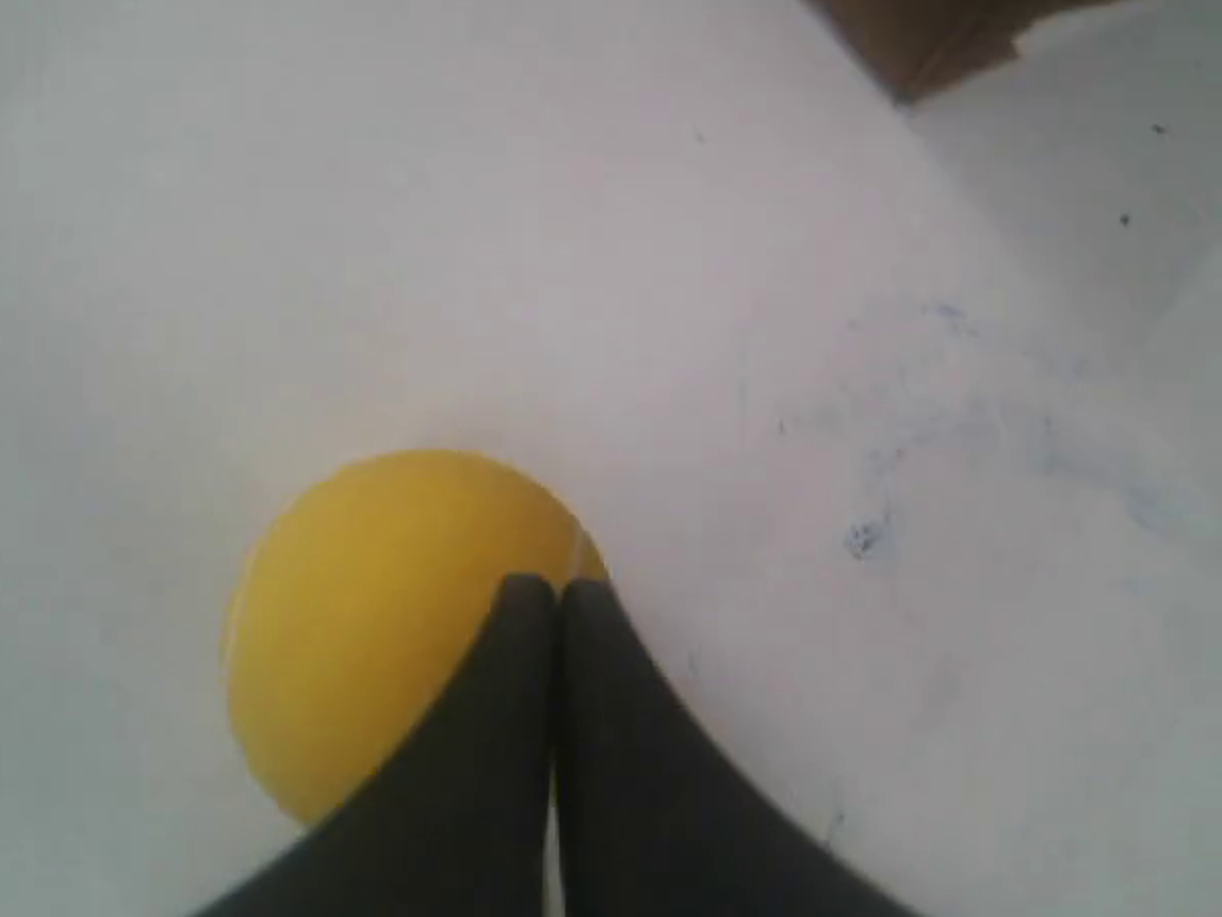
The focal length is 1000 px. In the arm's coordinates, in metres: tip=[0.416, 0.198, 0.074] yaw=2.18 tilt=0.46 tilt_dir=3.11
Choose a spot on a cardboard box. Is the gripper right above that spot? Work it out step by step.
Cardboard box: at (922, 43)
Where the gripper would land: (468, 622)
Gap right in the image ~ 0.086 m
Gap up in the image ~ 0.112 m
Image right, in the arm's axes = (cos(yaw), sin(yaw)) = (cos(2.18), sin(2.18)) = (-0.572, 0.820)
Image up, in the arm's axes = (-sin(yaw), cos(yaw)) = (-0.820, -0.572)
Move = gap right * image right + gap up * image up = 0.086 * (-0.572, 0.820) + 0.112 * (-0.820, -0.572) = (-0.141, 0.006) m
New position = tip + move = (0.416, 0.198) + (-0.141, 0.006) = (0.275, 0.204) m
Distance to move = sqrt((-0.141)**2 + 0.006**2) = 0.141 m
Lined up (within 0.02 m)? 0.141 >= 0.02, so no
